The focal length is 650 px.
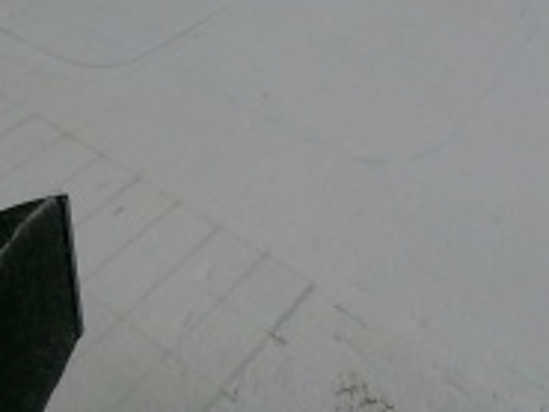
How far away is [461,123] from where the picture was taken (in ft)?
0.898

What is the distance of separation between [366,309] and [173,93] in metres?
0.130

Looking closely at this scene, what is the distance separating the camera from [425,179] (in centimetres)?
24.8

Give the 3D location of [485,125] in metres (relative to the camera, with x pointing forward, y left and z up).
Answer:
(0.274, -0.089, 0.034)

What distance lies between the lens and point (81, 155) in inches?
9.71

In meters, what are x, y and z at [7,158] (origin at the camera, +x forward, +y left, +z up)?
(0.242, 0.101, 0.018)

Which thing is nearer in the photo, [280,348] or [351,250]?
[280,348]

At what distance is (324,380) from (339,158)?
0.317 feet

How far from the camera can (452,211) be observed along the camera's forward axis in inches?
9.35

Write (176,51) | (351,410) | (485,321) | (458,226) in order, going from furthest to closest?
(176,51)
(458,226)
(485,321)
(351,410)

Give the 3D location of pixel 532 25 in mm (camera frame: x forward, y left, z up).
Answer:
(334, -134, 94)

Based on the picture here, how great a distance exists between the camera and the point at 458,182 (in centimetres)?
24.8

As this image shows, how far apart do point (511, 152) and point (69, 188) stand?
17.4cm

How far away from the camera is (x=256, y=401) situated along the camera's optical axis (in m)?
0.181

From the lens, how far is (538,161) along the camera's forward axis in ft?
0.852

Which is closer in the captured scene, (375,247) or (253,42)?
(375,247)

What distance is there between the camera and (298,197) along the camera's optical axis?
0.238 meters

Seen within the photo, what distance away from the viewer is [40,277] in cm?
8.7

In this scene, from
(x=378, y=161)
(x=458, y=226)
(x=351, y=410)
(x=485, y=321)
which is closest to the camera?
(x=351, y=410)

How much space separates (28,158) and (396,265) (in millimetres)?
142

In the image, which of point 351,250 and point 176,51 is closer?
point 351,250

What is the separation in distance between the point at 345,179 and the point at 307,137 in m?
0.027

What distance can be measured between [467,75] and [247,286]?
0.519 feet
